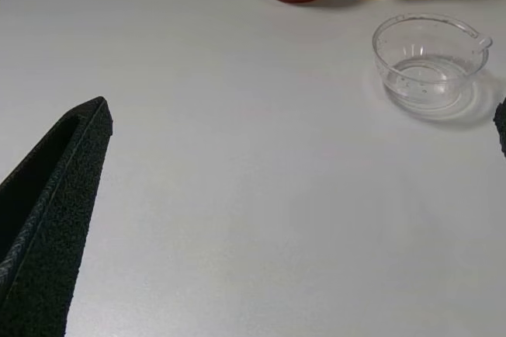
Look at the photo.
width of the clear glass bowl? 9.2 cm
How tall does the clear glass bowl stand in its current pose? 1.8 cm
